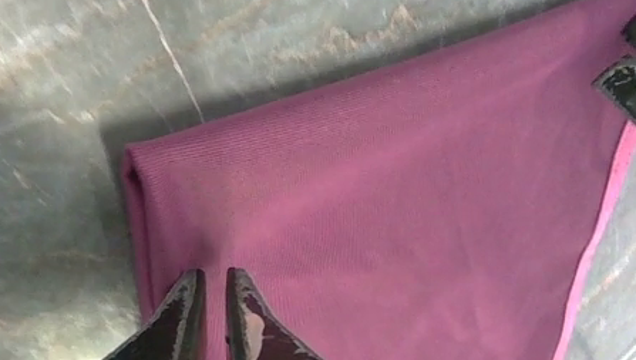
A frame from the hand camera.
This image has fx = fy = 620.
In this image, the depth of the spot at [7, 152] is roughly 10.4 cm.
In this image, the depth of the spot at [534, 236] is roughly 28.6 cm.
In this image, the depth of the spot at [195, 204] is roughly 14.0 cm.
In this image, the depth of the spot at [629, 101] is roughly 23.1 cm.
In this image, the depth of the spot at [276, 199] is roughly 16.0 cm.
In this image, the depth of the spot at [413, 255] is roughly 22.1 cm.
